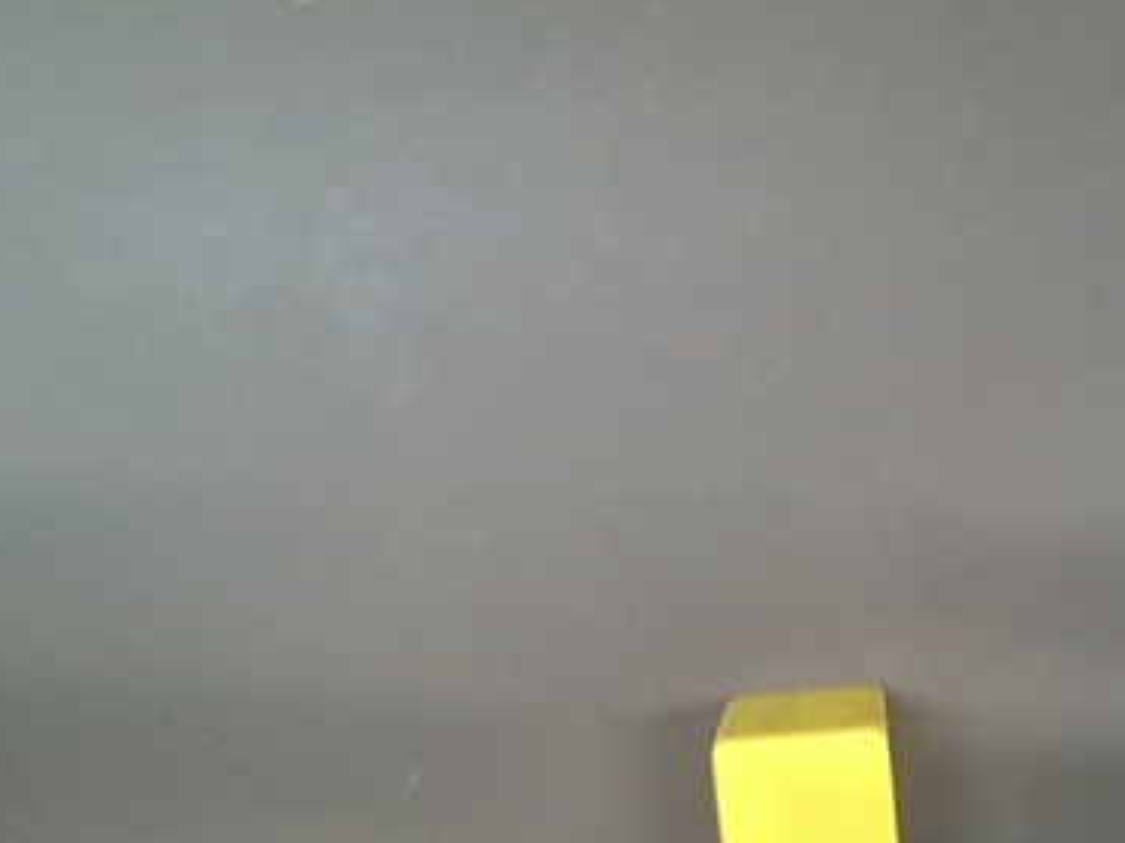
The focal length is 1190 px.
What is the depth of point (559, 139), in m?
0.368
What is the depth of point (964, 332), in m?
0.363
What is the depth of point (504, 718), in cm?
39.3
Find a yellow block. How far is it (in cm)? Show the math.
Location: (807, 798)
Edge pixels: (716, 807), (896, 791)
Size in the image = √((896 - 716)² + (807 - 791)²) = 181 px
True size ≈ 5.1 cm
Distance from the camera = focal length × true size / size in the image = 1190 × 5.1 / 181 = 33.5 cm
